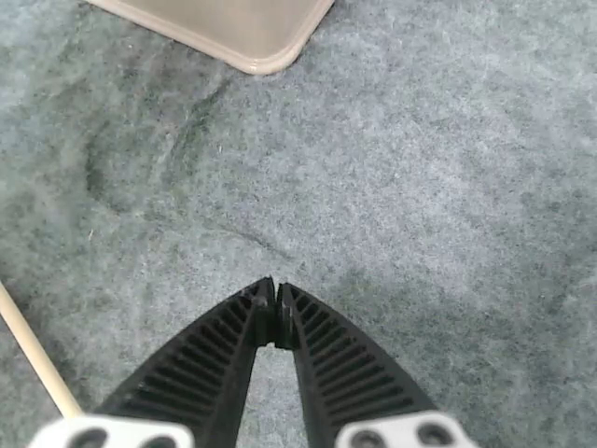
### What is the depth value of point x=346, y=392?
0.085 meters.

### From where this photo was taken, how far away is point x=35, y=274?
0.168 meters.

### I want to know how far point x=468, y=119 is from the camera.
0.182 meters.

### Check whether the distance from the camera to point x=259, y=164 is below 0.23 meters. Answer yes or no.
Yes.

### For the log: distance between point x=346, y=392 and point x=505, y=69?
0.166 meters.

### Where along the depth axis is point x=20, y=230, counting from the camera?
0.174 meters.

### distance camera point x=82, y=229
0.173 meters.

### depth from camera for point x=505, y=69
0.188 meters.

